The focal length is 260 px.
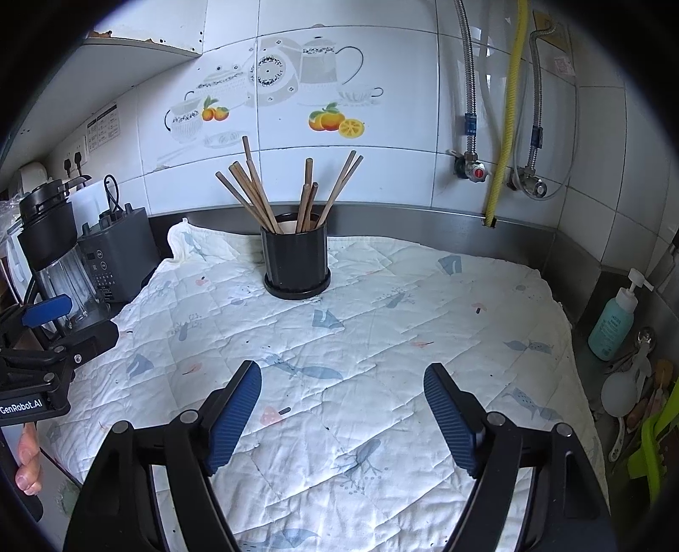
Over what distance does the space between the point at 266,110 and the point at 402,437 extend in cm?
54.1

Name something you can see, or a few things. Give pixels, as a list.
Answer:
- soap bottle (615, 322)

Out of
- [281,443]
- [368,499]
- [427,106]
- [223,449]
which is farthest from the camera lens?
[427,106]

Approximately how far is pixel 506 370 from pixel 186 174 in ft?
2.248

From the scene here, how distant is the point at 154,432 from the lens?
0.061 m

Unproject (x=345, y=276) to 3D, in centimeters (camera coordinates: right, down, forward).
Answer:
(0.7, -3.0, 46.3)

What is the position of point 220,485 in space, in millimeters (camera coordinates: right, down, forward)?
(-109, 175, 171)

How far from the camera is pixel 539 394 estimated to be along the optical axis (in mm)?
236

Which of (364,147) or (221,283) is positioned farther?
(221,283)

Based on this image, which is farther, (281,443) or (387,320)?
(387,320)

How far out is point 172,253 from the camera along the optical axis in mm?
509

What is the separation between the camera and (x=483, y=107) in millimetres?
333

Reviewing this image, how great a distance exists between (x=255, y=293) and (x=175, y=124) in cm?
42.3

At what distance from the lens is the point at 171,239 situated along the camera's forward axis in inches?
18.47

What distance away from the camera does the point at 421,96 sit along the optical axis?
345mm

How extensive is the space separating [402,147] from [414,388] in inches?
15.54

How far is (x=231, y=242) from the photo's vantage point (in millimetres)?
503

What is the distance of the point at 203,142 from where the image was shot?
41.8 centimetres
